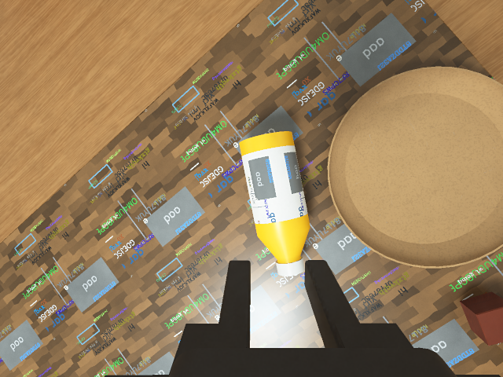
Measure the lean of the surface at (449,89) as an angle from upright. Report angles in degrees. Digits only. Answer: 55
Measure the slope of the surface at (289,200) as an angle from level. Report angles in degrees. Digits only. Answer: 30
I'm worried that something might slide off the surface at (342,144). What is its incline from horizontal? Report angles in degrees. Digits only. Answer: 40
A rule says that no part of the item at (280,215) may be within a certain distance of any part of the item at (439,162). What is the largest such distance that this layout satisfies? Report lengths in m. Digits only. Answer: 0.027
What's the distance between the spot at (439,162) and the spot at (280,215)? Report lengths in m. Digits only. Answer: 0.182
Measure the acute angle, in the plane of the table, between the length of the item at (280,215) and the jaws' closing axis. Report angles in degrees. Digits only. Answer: 79
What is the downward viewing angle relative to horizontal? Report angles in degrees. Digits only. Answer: 80
